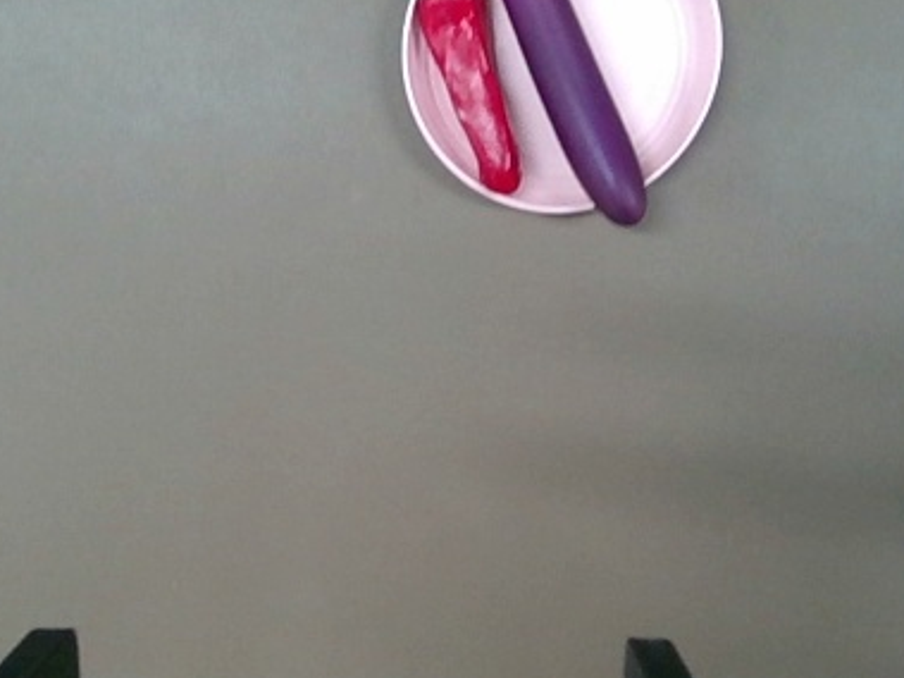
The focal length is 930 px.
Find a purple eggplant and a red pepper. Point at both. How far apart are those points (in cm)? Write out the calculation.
Purple eggplant: pixel (564, 70), depth ≈ 54.6 cm
Red pepper: pixel (454, 3), depth ≈ 56.2 cm
Offset across the image ≈ 7.9 cm
Depth offset = 56.2 − 54.6 = 1.6 cm
Distance = √(offset across the image² + depth offset²) = √(7.9² + 1.6²) = 8.1 cm
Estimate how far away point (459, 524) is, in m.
0.66
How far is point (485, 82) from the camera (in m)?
0.57
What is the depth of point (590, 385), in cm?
63.7
